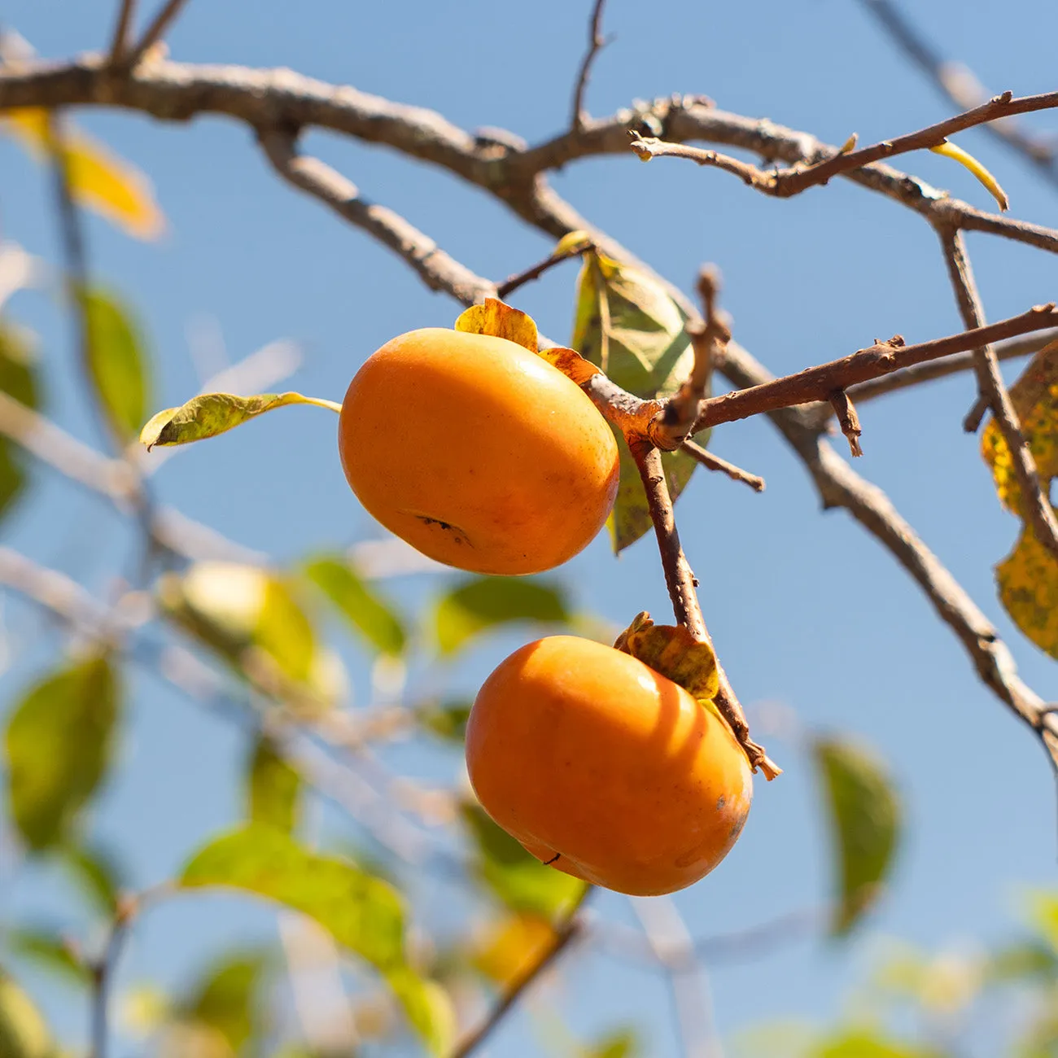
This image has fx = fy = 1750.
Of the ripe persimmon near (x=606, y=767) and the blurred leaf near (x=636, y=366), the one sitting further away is the blurred leaf.
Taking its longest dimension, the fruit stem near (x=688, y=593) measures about 83 mm.
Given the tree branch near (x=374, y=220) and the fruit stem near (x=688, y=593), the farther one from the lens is the tree branch.
